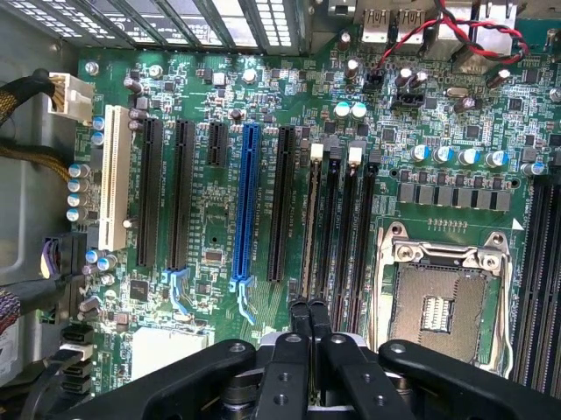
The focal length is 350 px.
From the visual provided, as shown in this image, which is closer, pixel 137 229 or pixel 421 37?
pixel 421 37

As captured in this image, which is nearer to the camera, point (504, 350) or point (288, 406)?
point (288, 406)

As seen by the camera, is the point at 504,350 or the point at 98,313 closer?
the point at 504,350

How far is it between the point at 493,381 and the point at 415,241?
0.12 m

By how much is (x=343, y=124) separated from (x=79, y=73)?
167 mm

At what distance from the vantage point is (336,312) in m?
0.20

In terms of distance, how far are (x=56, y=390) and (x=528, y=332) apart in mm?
292

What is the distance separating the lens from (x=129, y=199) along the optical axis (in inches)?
8.49

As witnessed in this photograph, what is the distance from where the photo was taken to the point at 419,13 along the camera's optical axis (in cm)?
17.5

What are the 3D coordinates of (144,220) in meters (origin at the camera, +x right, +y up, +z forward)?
(-0.082, -0.004, 0.209)

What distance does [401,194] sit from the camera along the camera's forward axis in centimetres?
19.4

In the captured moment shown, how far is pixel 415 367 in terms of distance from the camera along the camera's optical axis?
0.309ft

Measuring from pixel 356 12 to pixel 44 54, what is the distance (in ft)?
0.59

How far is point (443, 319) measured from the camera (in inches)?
7.84

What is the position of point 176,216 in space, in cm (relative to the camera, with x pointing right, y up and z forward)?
(-6.2, -0.2, 20.7)

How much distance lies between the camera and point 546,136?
0.19 m

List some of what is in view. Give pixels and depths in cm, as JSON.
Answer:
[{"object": "board", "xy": [210, 202], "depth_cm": 21.2}]

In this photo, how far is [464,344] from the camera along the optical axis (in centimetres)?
19.8
